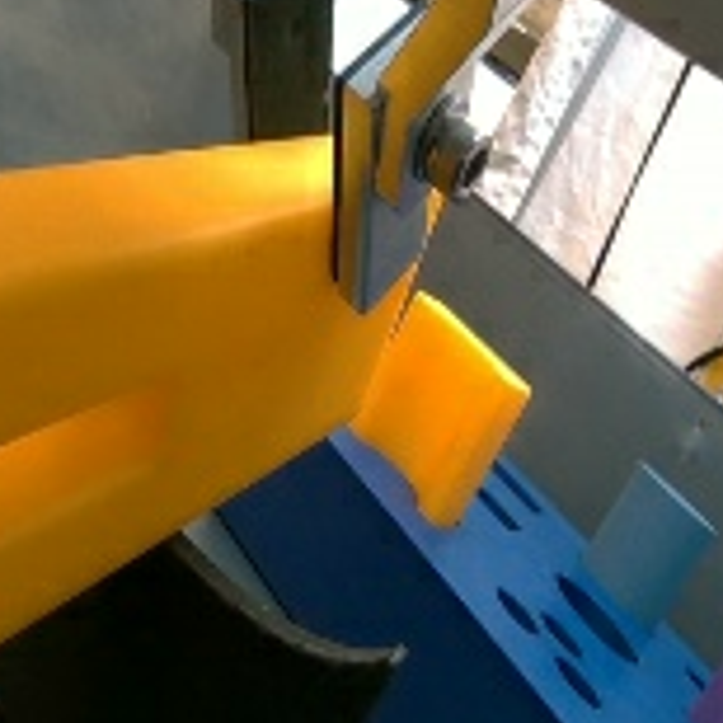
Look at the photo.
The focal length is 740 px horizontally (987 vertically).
[INFO] farther one between the surface at <579, 349> and the surface at <302, 260>: the surface at <579, 349>
[INFO] farther one between the surface at <237, 176> and the surface at <424, 715>: the surface at <424, 715>
[INFO] farther one between the surface at <129, 537> and the surface at <7, 129>: the surface at <7, 129>
[INFO] distance from camera to the surface at <147, 556>: 137 mm
[INFO] distance between the surface at <129, 537> and the surface at <147, 556>: 15 mm
